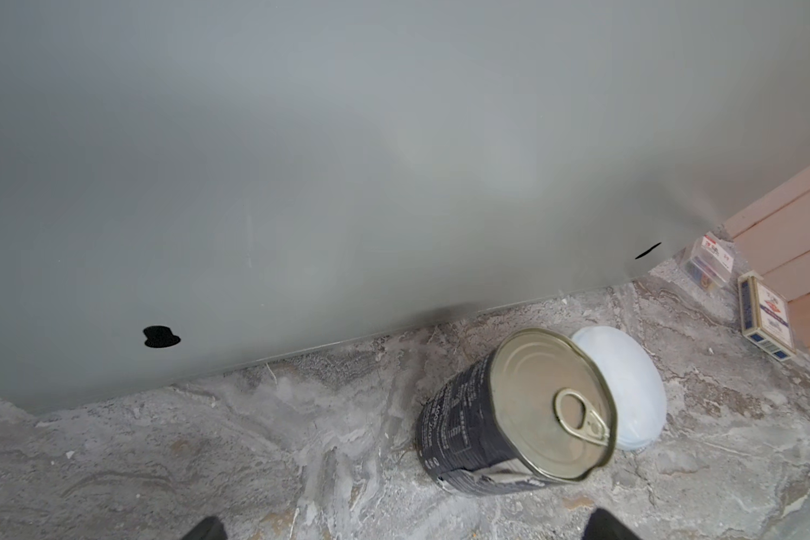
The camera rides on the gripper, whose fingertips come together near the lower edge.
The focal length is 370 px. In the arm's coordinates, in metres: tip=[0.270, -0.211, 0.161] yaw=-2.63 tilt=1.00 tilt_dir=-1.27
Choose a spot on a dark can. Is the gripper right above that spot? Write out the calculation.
Dark can: pixel (518, 427)
Going straight down, the gripper lands at: (324, 538)
Offset right in the picture: about 0.072 m
Offset up in the picture: about 0.041 m
Picture right, in the arm's axes = (cos(yaw), sin(yaw)) = (cos(-2.63), sin(-2.63)) = (-0.872, -0.490)
Picture up, in the arm's axes = (-sin(yaw), cos(yaw)) = (0.490, -0.872)
Move = offset right * picture right + offset up * picture up = 0.072 * (-0.872, -0.490) + 0.041 * (0.490, -0.872) = (-0.043, -0.071) m
Target = tip + move = (0.270, -0.211) + (-0.043, -0.071) = (0.227, -0.282) m
Distance to move = sqrt((-0.043)^2 + (-0.071)^2) = 0.083 m
Lined up (within 0.02 m)? 0.083 >= 0.02, so no
